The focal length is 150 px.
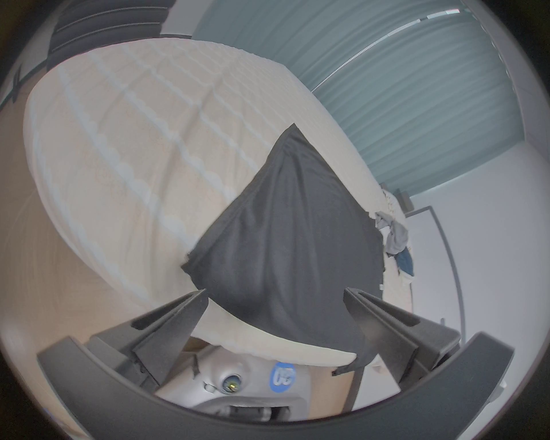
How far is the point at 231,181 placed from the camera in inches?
7.49

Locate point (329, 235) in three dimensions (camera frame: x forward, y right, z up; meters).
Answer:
(0.277, 0.108, -0.030)

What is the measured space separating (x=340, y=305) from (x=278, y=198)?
8.69 inches

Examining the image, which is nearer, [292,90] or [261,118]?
[261,118]

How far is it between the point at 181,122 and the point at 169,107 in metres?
0.037

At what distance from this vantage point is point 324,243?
0.843 feet

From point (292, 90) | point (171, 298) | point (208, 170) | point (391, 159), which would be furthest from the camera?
point (391, 159)

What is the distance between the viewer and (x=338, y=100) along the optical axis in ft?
3.813

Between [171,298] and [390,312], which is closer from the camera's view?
[390,312]

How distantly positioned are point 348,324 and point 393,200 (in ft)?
5.230

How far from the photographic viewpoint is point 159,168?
13.1cm

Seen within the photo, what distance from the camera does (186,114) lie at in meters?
0.170

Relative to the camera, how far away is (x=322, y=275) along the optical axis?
0.227 metres

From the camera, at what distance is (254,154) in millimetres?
238

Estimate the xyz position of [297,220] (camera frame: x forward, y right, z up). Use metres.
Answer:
(0.232, 0.037, -0.001)

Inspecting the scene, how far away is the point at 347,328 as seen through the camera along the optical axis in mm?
228

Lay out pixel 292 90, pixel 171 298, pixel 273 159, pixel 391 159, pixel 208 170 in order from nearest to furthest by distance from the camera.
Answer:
pixel 171 298
pixel 208 170
pixel 273 159
pixel 292 90
pixel 391 159

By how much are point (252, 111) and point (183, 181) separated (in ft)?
0.809

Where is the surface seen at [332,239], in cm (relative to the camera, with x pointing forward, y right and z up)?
(27.9, 11.5, -3.9)

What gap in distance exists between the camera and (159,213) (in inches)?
4.80

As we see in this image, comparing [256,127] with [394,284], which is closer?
[256,127]

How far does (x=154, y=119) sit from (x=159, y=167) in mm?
80

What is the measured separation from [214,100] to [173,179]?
19.3 cm
